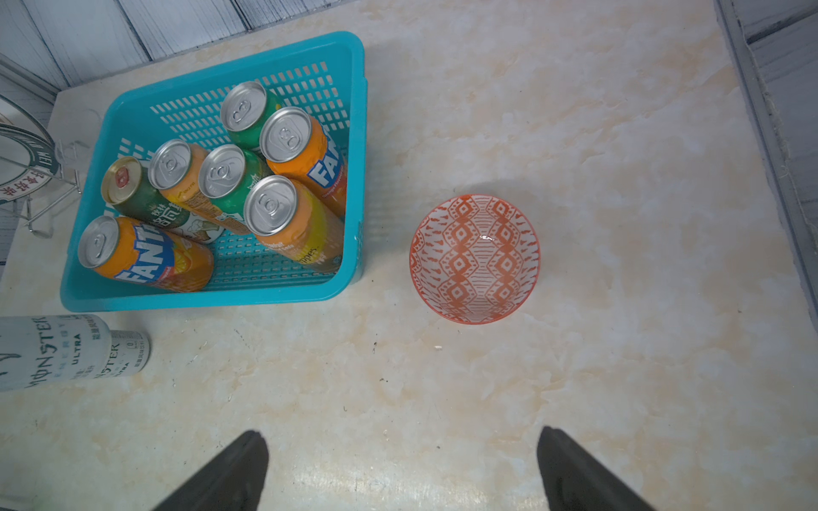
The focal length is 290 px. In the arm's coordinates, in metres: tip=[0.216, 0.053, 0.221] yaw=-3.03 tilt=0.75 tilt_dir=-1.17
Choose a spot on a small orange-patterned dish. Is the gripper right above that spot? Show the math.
Small orange-patterned dish: pixel (475, 245)
Where the gripper would land: (456, 376)
Gap right in the picture ≈ 0.025 m
Gap up in the picture ≈ 0.123 m
Picture right, in the arm's axes = (cos(yaw), sin(yaw)) = (cos(-3.03), sin(-3.03)) = (-0.994, -0.111)
Picture up, in the arm's axes = (-sin(yaw), cos(yaw)) = (0.111, -0.994)
Move = gap right × picture right + gap up × picture up = 0.025 × (-0.994, -0.111) + 0.123 × (0.111, -0.994) = (-0.011, -0.125) m
Goal = tip + move = (0.216, 0.053) + (-0.011, -0.125) = (0.205, -0.072) m
Distance to move = √((-0.011)² + (-0.125)²) = 0.125 m
Lined up (within 0.02 m)? 0.125 ≥ 0.02, so no
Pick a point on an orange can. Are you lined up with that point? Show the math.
Orange can: pixel (129, 251)
Where the gripper would land: (456, 376)
Gap right in the picture ≈ -0.317 m
Gap up in the picture ≈ 0.112 m
Picture right, in the arm's axes = (cos(yaw), sin(yaw)) = (cos(-3.03), sin(-3.03)) = (-0.994, -0.111)
Picture up, in the arm's axes = (-sin(yaw), cos(yaw)) = (0.111, -0.994)
Move = gap right × picture right + gap up × picture up = -0.317 × (-0.994, -0.111) + 0.112 × (0.111, -0.994) = (0.328, -0.076) m
Goal = tip + move = (0.216, 0.053) + (0.328, -0.076) = (0.544, -0.023) m
Distance to move = √(0.328² + (-0.076)²) = 0.337 m
Lined up (within 0.02 m)? 0.337 ≥ 0.02, so no
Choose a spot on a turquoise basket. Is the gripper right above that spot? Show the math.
Turquoise basket: pixel (313, 71)
Where the gripper would land: (456, 376)
Gap right in the picture ≈ -0.141 m
Gap up in the picture ≈ 0.305 m
Picture right, in the arm's axes = (cos(yaw), sin(yaw)) = (cos(-3.03), sin(-3.03)) = (-0.994, -0.111)
Picture up, in the arm's axes = (-sin(yaw), cos(yaw)) = (0.111, -0.994)
Move = gap right × picture right + gap up × picture up = -0.141 × (-0.994, -0.111) + 0.305 × (0.111, -0.994) = (0.174, -0.288) m
Goal = tip + move = (0.216, 0.053) + (0.174, -0.288) = (0.390, -0.235) m
Distance to move = √(0.174² + (-0.288)²) = 0.336 m
Lined up (within 0.02 m)? 0.336 ≥ 0.02, so no
